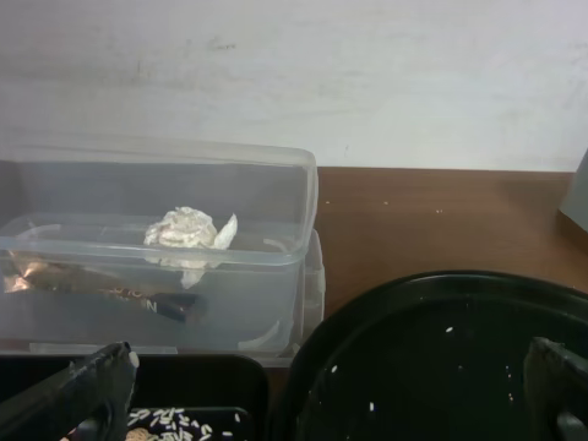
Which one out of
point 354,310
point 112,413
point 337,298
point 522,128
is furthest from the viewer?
point 522,128

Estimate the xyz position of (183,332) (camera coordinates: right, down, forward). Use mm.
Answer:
(-77, 79, 287)

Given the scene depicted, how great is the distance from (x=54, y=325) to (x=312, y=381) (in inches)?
7.28

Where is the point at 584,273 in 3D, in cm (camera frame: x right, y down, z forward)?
(32.1, 5.9, 40.6)

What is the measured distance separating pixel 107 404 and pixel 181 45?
0.53 metres

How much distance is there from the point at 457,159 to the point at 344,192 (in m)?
0.22

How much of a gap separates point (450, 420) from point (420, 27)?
0.50m

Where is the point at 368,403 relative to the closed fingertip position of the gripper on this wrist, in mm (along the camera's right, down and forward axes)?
(42, 91, 172)

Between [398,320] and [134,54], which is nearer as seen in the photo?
[398,320]

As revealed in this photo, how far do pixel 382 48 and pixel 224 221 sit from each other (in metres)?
0.33

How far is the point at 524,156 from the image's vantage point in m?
0.64

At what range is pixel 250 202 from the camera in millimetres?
440

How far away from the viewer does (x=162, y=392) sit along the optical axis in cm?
26.2

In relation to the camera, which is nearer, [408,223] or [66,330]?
[66,330]

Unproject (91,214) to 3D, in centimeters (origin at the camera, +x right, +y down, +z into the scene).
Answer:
(-22.0, -0.6, 45.7)

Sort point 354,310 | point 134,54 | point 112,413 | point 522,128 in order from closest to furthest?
1. point 112,413
2. point 354,310
3. point 134,54
4. point 522,128

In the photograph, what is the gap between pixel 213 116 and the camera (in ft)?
1.92

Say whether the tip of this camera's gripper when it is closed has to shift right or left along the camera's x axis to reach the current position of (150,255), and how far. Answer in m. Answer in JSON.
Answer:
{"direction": "left", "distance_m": 0.094}

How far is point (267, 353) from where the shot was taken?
0.974ft

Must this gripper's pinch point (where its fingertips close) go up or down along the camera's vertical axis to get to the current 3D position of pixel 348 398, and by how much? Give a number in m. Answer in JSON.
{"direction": "down", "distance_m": 0.088}

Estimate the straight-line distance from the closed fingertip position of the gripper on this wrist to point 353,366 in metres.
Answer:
0.21

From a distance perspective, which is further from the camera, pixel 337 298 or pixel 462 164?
pixel 462 164

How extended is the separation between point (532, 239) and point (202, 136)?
1.545 ft

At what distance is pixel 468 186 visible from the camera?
0.59 meters

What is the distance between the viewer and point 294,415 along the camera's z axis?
9.84 inches

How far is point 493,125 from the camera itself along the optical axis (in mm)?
610

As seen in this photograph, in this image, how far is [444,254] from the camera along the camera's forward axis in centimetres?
43.2
